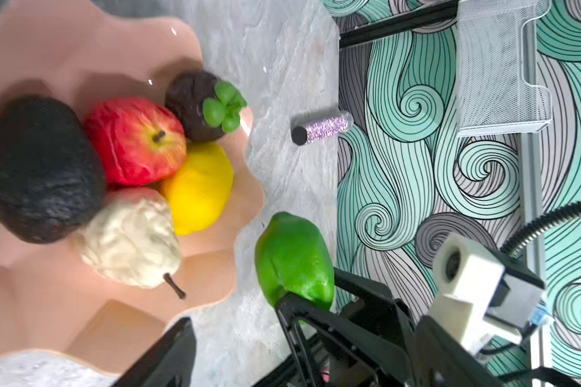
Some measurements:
1. From the fingertips, how far forward (along the gripper axis) is the dark avocado at (41, 172)? In inches, please. A rough figure will do. Format: JSON
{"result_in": 3}
2. the move, not forward, that aims the claw at the red apple at (138, 143)? In inches, please. A rough figure will do. Format: JSON Use signs: + is right and up.
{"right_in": -5, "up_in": 1}
3. how far forward must the claw go to be level with the red apple at (138, 143)
In inches, please. A rough figure will do. Format: JSON
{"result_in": 5}
4. How far to the left or right of where the gripper is pointing is the beige bumpy fruit at (129, 238)? In inches, please. A rough figure will do. Format: JSON Positive means right.
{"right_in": -5}
5. The dark avocado at (41, 172) sideways from the fingers: how far? In inches, please. A rough figure will do. Format: JSON Use signs: + is right.
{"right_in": -6}
6. Using the camera on my hand, how far up or down is the dark avocado at (41, 172) from where I point? In inches, please. A rough figure will do. Format: JSON Use signs: + is up.
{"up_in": 1}
7. What's the depth to the beige bumpy fruit at (129, 238)? In inches, please. A rough figure will do. Format: JSON
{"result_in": 7}
